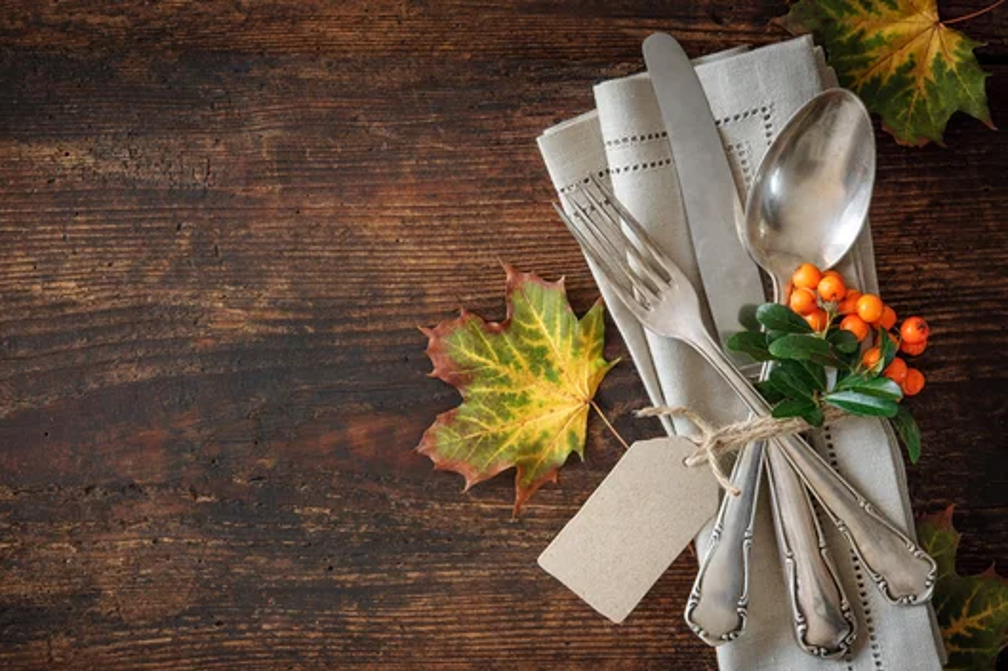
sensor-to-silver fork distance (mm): 551
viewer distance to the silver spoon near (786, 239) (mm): 553
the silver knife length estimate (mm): 239
